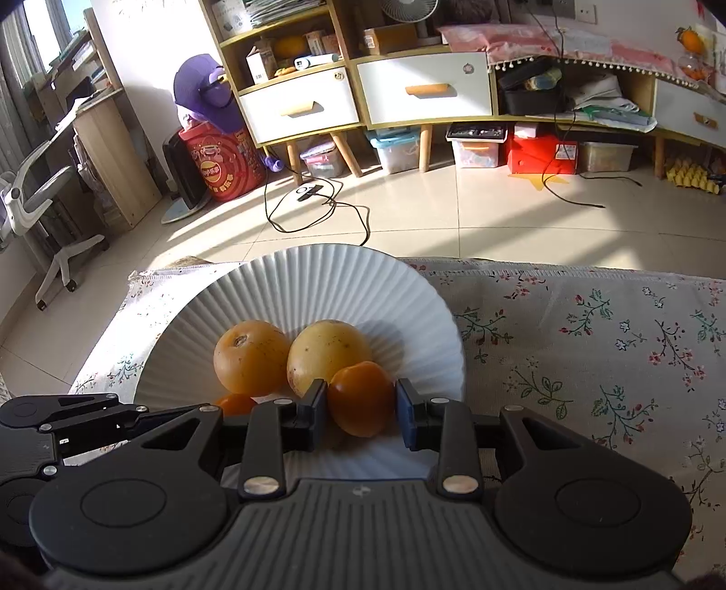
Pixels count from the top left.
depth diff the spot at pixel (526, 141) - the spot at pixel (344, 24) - 13.3 centimetres
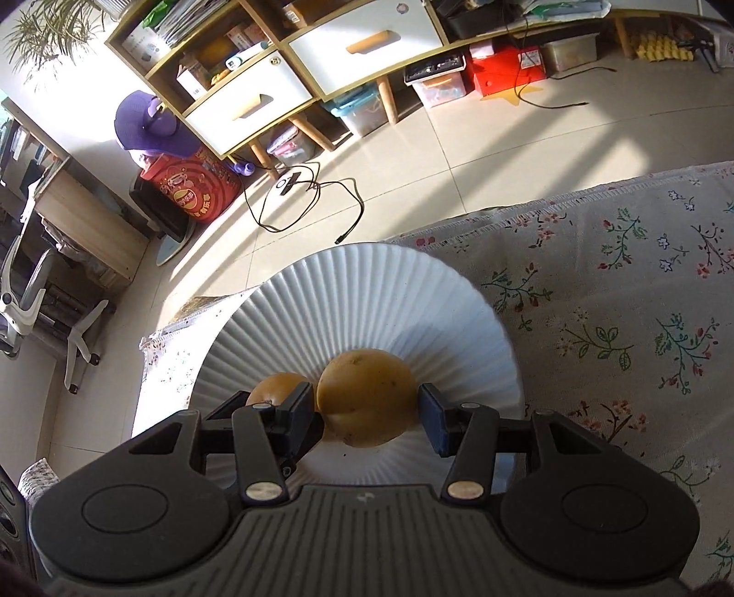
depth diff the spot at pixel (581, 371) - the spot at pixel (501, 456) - 3.0 centimetres
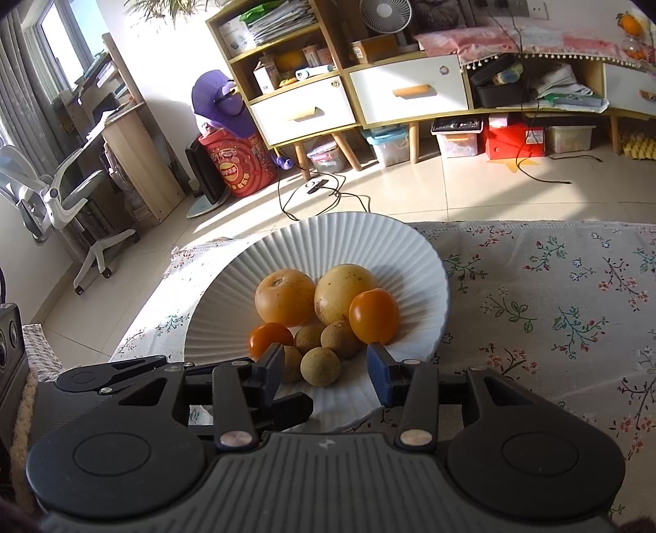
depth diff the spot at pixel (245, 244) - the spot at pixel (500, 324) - 18.8 centimetres
